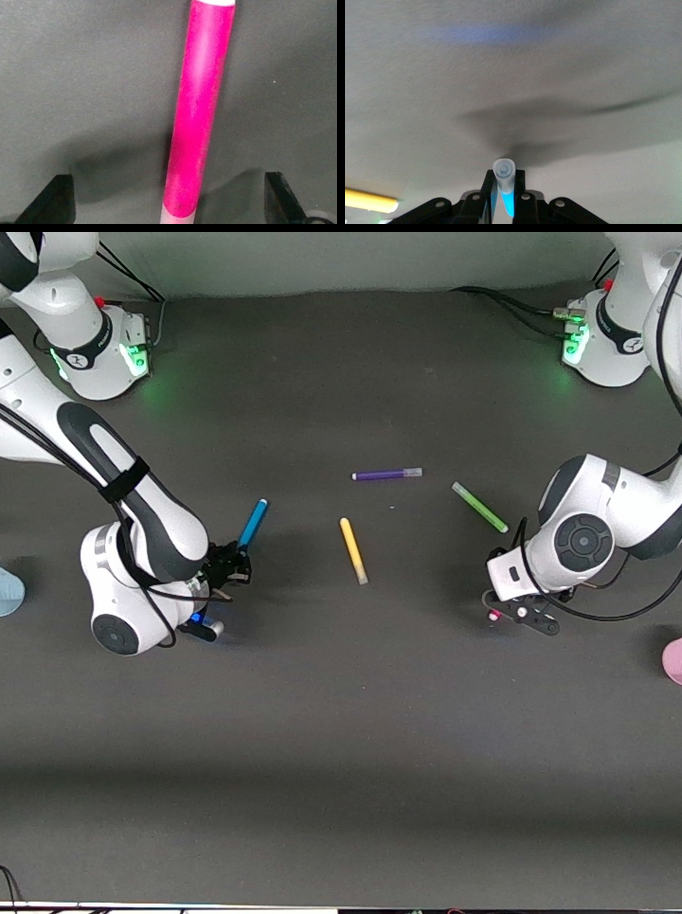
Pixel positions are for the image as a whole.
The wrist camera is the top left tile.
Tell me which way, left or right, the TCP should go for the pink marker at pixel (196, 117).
right
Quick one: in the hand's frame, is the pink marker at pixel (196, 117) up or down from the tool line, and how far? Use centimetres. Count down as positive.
-4.7
